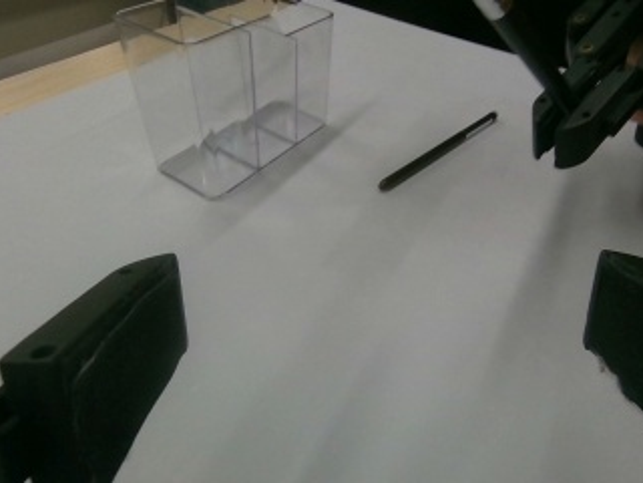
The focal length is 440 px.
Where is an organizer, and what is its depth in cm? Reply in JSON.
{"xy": [228, 59], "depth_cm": 23.3}
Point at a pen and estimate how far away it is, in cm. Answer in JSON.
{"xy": [424, 159], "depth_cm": 32.4}
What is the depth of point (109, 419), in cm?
6.7
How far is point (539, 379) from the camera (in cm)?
21.0
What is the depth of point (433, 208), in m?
0.294
